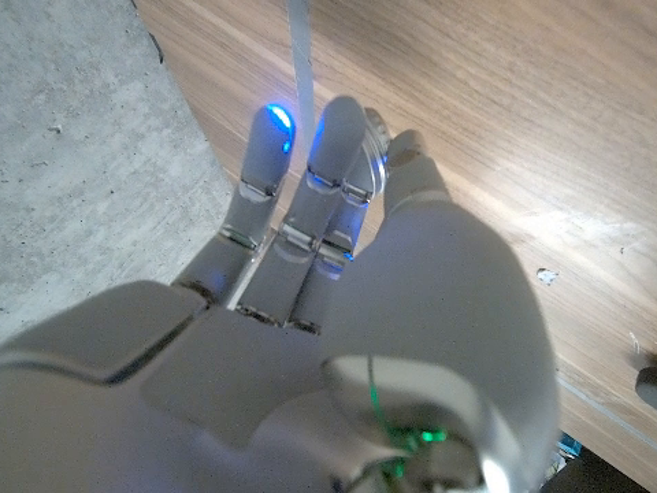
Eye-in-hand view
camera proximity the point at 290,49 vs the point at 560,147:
point at 560,147
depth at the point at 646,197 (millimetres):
152
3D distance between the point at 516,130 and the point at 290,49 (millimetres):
179
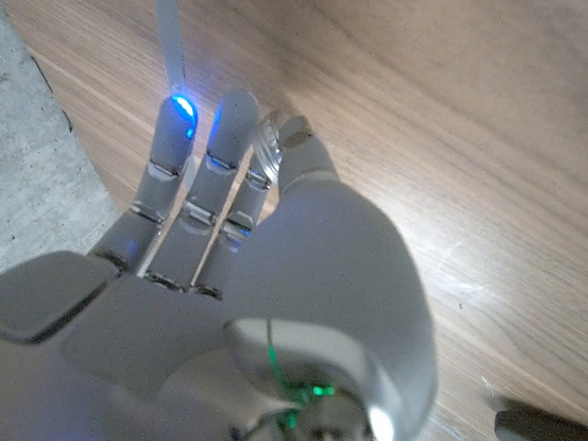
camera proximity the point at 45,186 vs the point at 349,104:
point at 349,104
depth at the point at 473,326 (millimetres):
240
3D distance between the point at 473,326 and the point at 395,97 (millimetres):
192
